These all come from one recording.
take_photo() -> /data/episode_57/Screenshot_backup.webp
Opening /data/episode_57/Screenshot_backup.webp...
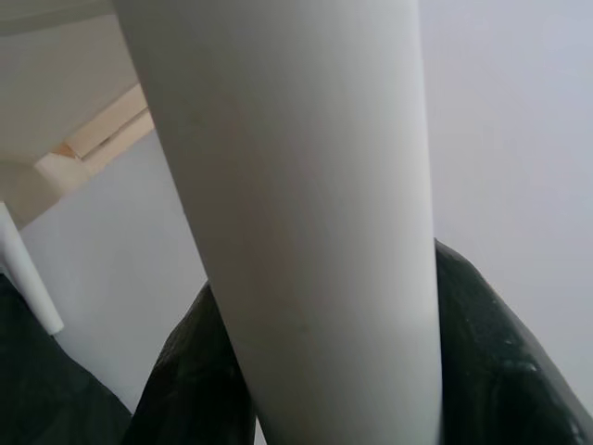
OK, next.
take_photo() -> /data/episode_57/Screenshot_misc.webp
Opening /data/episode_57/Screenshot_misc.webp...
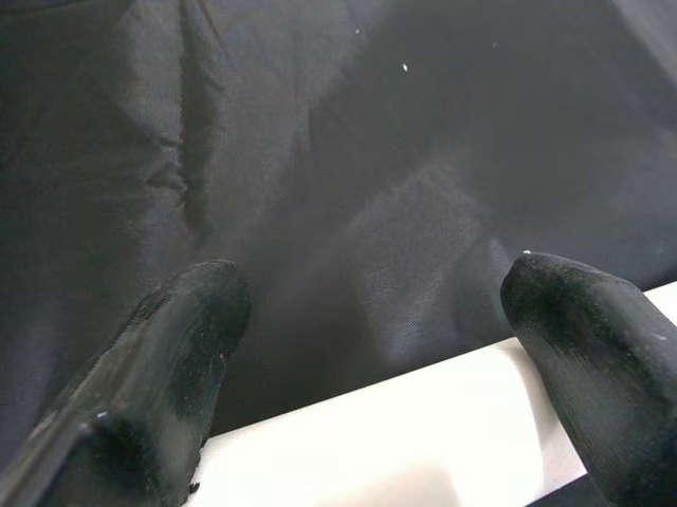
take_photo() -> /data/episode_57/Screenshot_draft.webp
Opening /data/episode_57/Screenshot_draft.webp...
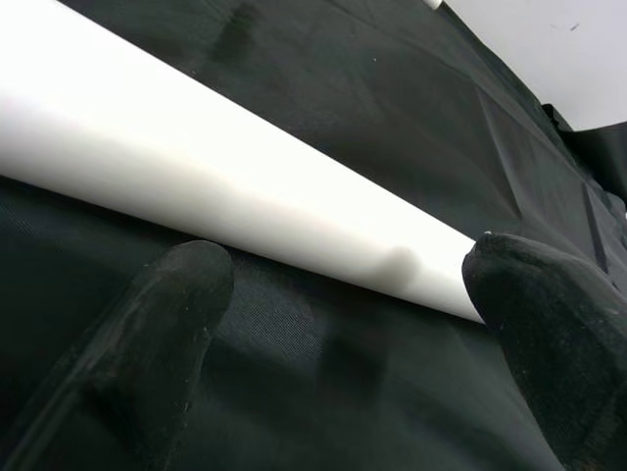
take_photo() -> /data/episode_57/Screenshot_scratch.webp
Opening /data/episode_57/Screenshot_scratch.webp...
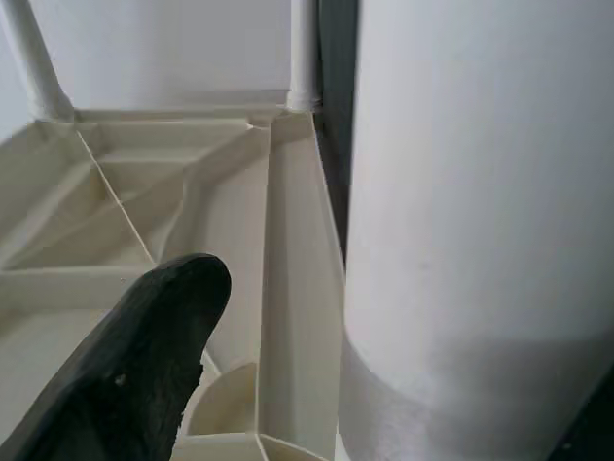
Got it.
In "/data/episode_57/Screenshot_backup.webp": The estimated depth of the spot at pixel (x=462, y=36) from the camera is 40.2 centimetres.
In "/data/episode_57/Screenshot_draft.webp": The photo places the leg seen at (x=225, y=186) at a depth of 9.9 centimetres.
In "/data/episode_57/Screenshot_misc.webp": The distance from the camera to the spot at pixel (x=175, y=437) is 6.4 centimetres.
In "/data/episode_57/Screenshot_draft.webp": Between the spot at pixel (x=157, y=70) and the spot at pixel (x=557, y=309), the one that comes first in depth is the spot at pixel (x=557, y=309).
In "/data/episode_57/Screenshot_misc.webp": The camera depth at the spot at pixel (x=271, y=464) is 7.9 centimetres.
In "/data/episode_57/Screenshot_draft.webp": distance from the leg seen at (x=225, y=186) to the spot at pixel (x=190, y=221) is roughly 1.3 centimetres
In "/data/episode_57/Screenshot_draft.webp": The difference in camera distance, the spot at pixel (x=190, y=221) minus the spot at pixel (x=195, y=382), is 2.1 centimetres.
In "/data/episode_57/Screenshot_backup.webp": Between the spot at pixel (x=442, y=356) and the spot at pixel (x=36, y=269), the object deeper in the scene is the spot at pixel (x=36, y=269).
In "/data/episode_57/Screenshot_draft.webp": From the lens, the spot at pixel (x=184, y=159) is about 9.3 centimetres away.
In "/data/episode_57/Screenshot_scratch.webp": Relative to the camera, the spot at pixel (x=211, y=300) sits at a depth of 8.9 centimetres.
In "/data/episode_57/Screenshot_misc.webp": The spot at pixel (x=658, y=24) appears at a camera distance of 18.9 centimetres.
